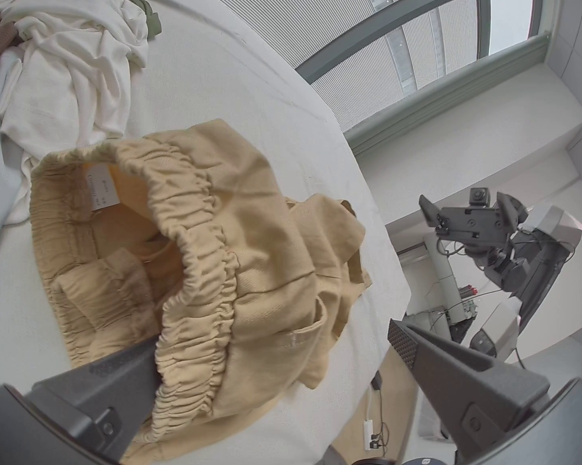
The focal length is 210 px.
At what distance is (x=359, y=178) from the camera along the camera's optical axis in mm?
1015

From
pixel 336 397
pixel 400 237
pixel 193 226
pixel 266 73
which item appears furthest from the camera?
pixel 400 237

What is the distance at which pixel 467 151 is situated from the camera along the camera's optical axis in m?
1.463

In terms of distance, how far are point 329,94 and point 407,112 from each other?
0.759 meters

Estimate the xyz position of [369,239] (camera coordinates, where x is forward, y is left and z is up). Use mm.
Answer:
(661, -259, -23)

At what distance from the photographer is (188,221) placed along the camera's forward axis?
0.217 ft

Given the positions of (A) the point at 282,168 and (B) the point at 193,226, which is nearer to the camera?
(B) the point at 193,226

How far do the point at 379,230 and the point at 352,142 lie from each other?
122.6cm

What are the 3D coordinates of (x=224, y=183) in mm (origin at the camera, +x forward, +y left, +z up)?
(84, 28, 21)

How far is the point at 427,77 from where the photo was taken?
1.297 metres

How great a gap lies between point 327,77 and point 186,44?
130.0cm

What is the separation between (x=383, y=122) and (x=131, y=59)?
194.2 cm

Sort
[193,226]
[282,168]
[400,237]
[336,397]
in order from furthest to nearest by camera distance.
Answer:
[400,237]
[282,168]
[336,397]
[193,226]

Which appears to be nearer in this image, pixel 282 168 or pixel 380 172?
pixel 282 168

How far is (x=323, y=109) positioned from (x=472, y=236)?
1153 millimetres

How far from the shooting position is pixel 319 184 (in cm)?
48.2

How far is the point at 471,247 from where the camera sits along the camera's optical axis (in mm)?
252

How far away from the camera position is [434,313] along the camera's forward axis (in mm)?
1940

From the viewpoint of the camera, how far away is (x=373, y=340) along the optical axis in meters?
0.415

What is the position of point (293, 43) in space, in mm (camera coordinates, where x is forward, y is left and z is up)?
(995, -25, 1175)

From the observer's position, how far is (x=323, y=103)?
1.232m

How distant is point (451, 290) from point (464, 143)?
58.61 inches

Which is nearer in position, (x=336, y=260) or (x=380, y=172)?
(x=336, y=260)
